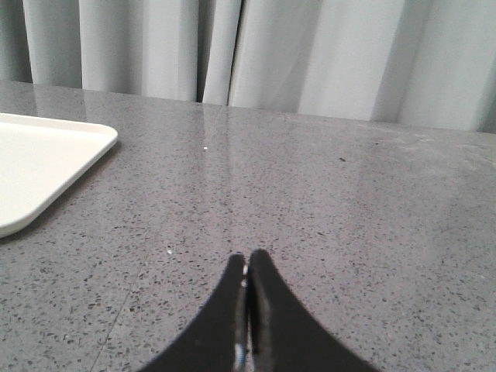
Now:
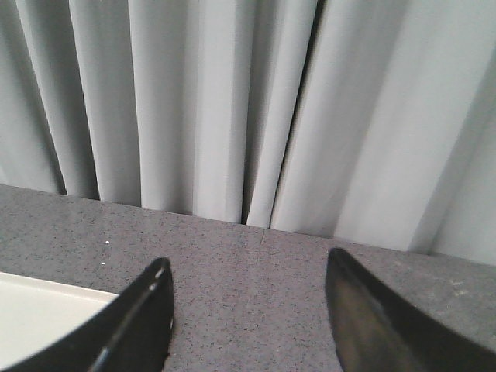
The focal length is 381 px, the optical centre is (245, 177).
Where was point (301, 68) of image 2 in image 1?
out of view
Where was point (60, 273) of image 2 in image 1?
out of view
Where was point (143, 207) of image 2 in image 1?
[84, 89]
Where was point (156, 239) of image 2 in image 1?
[99, 106]
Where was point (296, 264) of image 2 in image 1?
[257, 123]
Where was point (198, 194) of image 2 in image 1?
[146, 72]
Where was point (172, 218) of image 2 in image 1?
[118, 96]
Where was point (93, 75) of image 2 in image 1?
out of view
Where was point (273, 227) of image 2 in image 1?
[230, 104]
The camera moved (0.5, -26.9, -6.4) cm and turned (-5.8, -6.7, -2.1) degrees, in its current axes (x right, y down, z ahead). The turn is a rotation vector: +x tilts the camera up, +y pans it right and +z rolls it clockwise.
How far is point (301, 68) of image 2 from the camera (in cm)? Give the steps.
Same point in image 1: out of view, so can't triangulate
Estimated depth ≈ 52.5 cm
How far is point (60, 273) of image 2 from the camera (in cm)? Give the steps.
Same point in image 1: out of view, so can't triangulate
Estimated depth ≈ 55.3 cm
